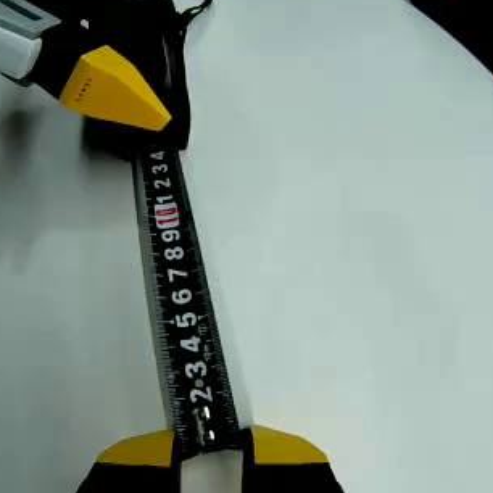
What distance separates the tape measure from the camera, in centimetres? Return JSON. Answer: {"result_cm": 11.6}
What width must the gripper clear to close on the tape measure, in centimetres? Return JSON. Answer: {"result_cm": 2.2}
